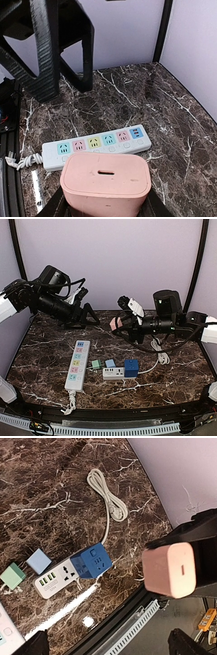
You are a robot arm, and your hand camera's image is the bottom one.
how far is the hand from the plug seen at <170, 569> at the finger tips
66 mm
